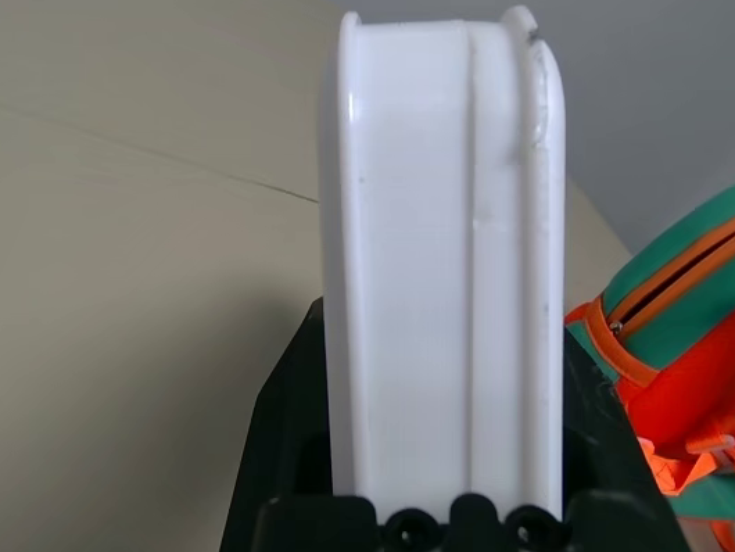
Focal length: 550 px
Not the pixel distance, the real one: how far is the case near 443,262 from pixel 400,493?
2.8 centimeters.
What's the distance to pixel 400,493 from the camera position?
6.6 centimeters.
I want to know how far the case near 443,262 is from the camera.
6.4 centimeters.
